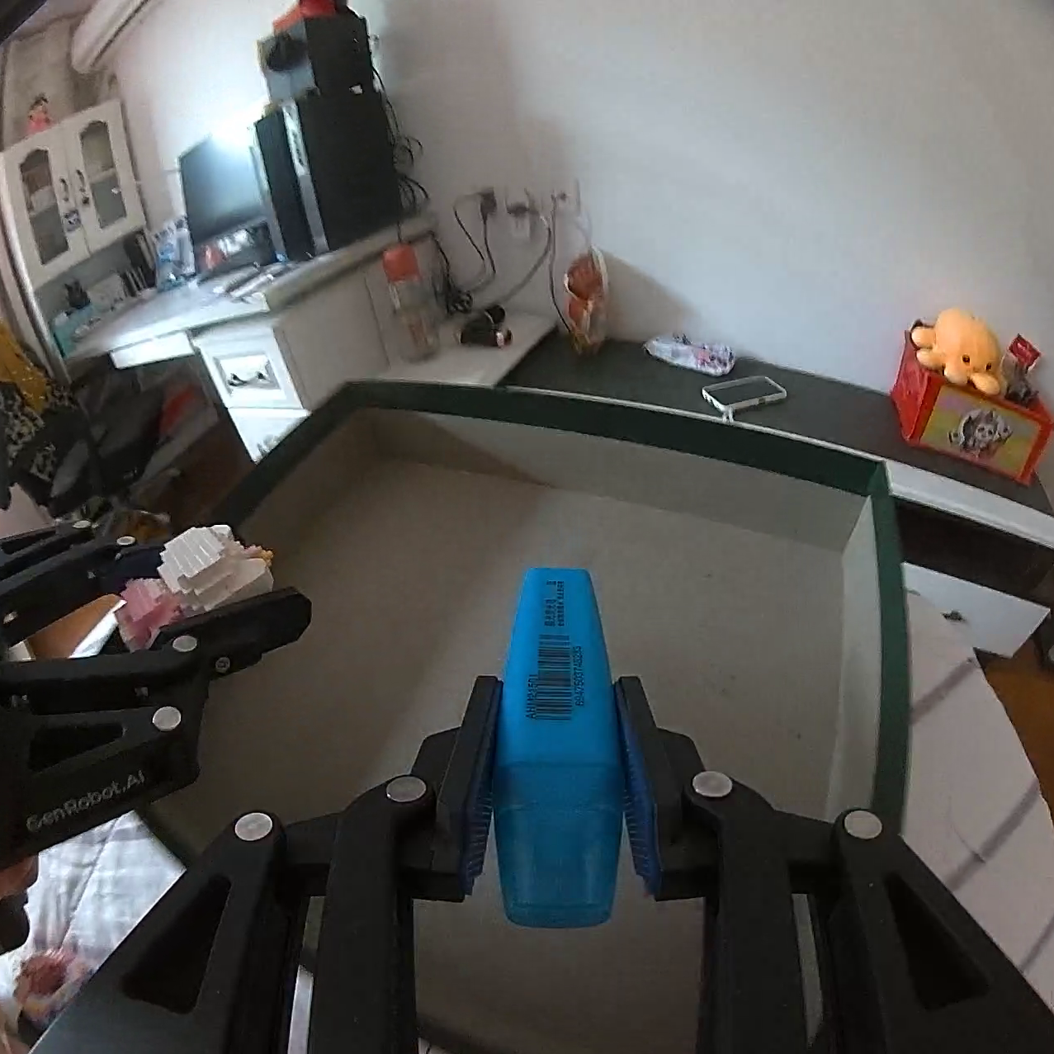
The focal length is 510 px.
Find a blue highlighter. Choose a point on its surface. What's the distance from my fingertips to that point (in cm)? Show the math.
Where the fingertips would meet: at (557, 705), depth ~ 12.9 cm
Blue highlighter: at (556, 735), depth ~ 9.7 cm
Ahead = object depth - fingertip depth = 9.7 - 12.9 = -3.2 cm
Right of the fingertips ~ 0.0 cm
Down from the fingertips ~ -0.3 cm
Distance = sqrt(ahead**2 + right**2 + down**2) = sqrt((-3.2)**2 + 0.0**2 + (-0.3)**2) = 3.2 cm
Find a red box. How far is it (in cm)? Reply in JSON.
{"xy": [956, 418], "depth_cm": 69.5}
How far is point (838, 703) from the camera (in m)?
0.165
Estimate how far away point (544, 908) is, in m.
0.087
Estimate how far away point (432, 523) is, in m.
0.247
